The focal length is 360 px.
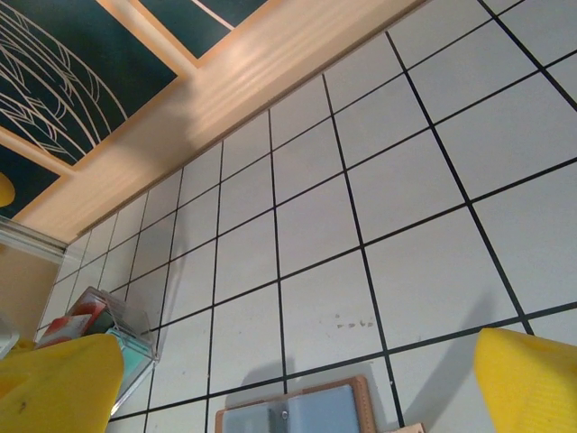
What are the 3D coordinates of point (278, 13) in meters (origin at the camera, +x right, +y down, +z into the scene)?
(-0.014, -0.284, 0.487)

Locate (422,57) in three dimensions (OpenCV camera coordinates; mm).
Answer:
(155, -189, 409)

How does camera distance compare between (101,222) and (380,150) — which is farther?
(101,222)

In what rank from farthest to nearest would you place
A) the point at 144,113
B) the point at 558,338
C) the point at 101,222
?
the point at 101,222 → the point at 144,113 → the point at 558,338

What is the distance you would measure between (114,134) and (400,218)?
1.754 feet

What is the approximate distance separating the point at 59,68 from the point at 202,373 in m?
0.49

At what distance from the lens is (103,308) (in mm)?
460

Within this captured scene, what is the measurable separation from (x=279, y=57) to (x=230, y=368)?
17.11 inches

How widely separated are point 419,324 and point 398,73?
295 mm

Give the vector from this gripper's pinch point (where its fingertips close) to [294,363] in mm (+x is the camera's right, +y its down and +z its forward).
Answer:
(4, 97, 233)

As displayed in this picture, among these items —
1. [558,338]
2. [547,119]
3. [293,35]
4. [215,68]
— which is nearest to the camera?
[558,338]

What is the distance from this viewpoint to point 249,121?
58.4 cm

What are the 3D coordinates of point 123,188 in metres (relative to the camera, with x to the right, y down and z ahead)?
(-0.341, -0.067, 0.735)

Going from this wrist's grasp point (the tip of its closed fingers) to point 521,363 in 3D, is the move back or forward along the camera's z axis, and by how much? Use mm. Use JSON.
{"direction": "back", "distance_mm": 19}

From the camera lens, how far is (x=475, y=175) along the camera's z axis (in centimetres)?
30.4

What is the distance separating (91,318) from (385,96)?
0.46m

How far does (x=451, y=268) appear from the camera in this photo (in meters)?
0.28

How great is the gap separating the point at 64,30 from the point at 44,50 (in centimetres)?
5.0

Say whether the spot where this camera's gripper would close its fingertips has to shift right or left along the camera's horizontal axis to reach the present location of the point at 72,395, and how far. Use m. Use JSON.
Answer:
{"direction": "left", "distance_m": 0.047}

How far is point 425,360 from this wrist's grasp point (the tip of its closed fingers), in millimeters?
207

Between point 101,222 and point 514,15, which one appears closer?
point 514,15

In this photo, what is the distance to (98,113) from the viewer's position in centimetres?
59.6

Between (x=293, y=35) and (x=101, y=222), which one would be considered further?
(x=101, y=222)

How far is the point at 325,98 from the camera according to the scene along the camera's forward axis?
0.48m

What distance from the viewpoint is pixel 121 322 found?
1.495 feet

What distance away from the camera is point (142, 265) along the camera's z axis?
575 mm

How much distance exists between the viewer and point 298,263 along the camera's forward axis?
14.87 inches
